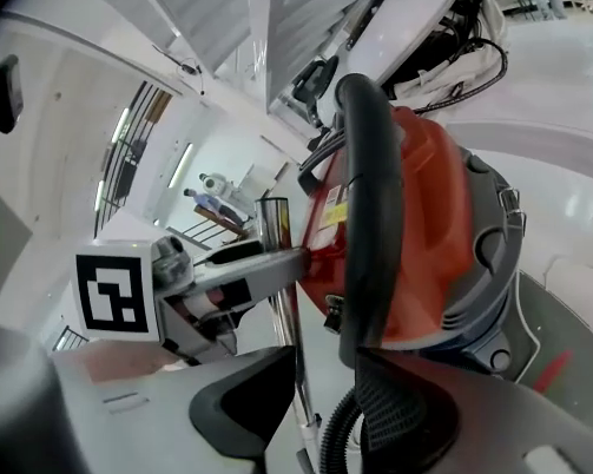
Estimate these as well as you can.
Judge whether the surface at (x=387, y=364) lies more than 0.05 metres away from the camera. yes
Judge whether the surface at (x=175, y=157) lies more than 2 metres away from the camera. yes
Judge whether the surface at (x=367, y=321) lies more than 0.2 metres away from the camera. no
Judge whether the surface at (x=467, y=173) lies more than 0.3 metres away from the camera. no
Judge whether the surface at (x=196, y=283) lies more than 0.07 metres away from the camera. yes
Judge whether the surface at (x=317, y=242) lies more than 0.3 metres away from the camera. no
